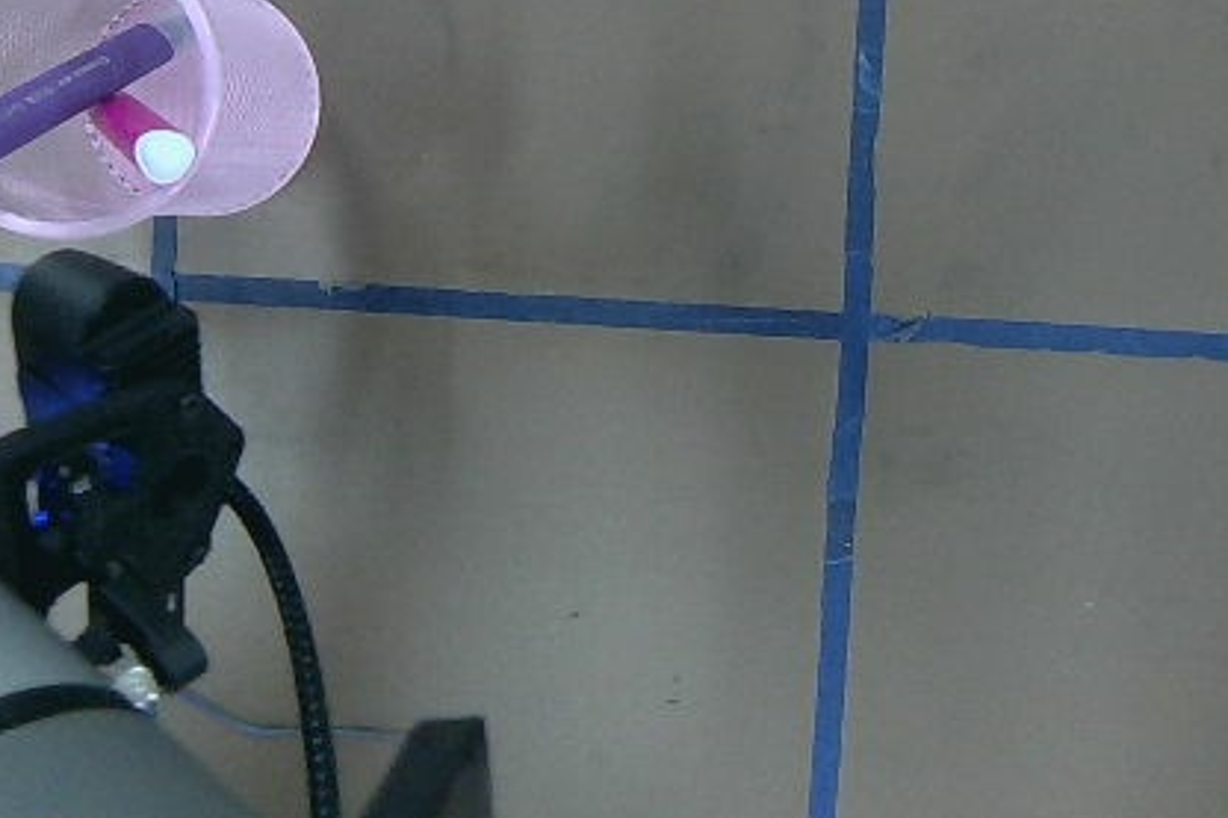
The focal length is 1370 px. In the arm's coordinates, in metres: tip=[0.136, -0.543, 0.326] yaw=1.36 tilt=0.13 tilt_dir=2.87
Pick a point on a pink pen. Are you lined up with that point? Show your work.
Pink pen: pixel (125, 122)
Going straight down, the gripper lands at: (828, 427)
Offset right in the image ≈ -0.208 m
Offset up in the image ≈ 0.105 m
Image right, in the arm's axes = (cos(yaw), sin(yaw)) = (cos(1.36), sin(1.36)) = (0.209, 0.978)
Image up, in the arm's axes = (-sin(yaw), cos(yaw)) = (-0.978, 0.209)
Move = offset right × image right + offset up × image up = -0.208 × (0.209, 0.978) + 0.105 × (-0.978, 0.209) = (-0.146, -0.181) m
New position = tip + move = (0.136, -0.543) + (-0.146, -0.181) = (-0.010, -0.724) m
Distance to move = √((-0.146)² + (-0.181)²) = 0.233 m
Lined up (within 0.02 m)? 0.233 ≥ 0.02, so no
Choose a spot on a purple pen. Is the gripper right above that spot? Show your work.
Purple pen: pixel (54, 98)
Going straight down, the gripper lands at: (828, 427)
Offset right in the image ≈ -0.223 m
Offset up in the image ≈ 0.111 m
Image right, in the arm's axes = (cos(yaw), sin(yaw)) = (cos(1.36), sin(1.36)) = (0.209, 0.978)
Image up, in the arm's axes = (-sin(yaw), cos(yaw)) = (-0.978, 0.209)
Move = offset right × image right + offset up × image up = -0.223 × (0.209, 0.978) + 0.111 × (-0.978, 0.209) = (-0.155, -0.195) m
New position = tip + move = (0.136, -0.543) + (-0.155, -0.195) = (-0.019, -0.738) m
Distance to move = √((-0.155)² + (-0.195)²) = 0.249 m
Lined up (within 0.02 m)? 0.249 ≥ 0.02, so no
